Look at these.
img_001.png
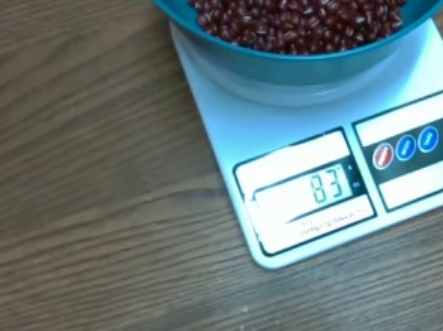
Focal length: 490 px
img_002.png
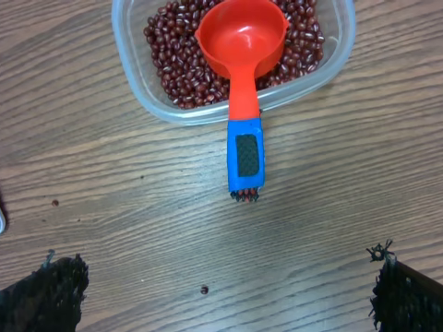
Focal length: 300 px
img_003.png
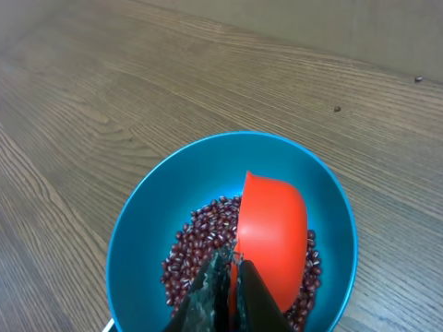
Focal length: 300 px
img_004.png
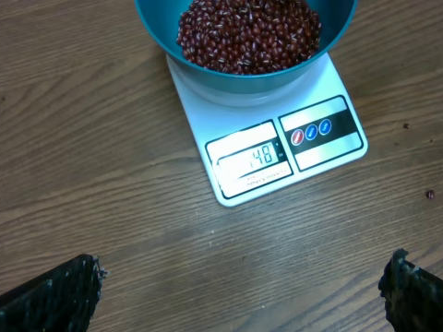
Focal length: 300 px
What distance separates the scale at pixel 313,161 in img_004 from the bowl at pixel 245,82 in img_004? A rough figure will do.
11cm
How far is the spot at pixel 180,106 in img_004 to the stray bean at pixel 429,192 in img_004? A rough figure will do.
26cm
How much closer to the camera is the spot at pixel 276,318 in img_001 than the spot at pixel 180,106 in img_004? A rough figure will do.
4cm
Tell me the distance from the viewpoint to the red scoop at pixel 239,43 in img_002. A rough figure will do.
24cm
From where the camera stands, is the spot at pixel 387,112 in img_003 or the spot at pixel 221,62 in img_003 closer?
The spot at pixel 387,112 in img_003
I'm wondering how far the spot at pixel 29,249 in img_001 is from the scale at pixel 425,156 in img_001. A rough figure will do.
24cm
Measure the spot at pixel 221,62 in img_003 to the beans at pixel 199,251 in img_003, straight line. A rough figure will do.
32cm
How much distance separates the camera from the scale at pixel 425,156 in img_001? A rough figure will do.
27cm
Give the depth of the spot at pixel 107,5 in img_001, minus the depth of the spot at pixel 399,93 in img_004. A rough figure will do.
5cm
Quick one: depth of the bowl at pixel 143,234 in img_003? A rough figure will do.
24cm
